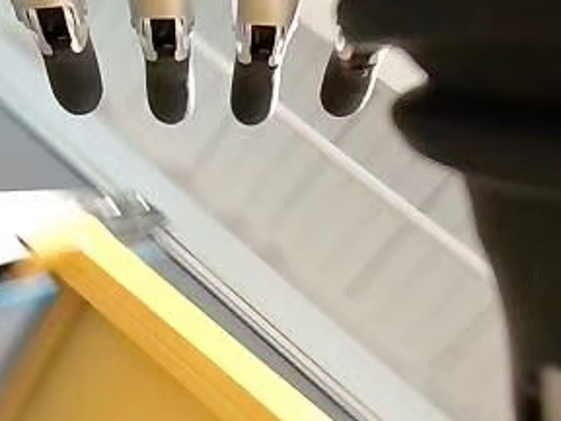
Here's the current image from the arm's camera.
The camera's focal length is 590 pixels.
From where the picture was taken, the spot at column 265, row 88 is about 7.8 inches away.
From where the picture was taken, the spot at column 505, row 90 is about 2.7 inches away.
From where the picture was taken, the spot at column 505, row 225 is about 3.1 inches away.
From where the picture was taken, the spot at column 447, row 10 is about 2.5 inches away.
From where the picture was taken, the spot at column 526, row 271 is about 3.2 inches away.
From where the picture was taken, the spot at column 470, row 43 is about 2.6 inches away.
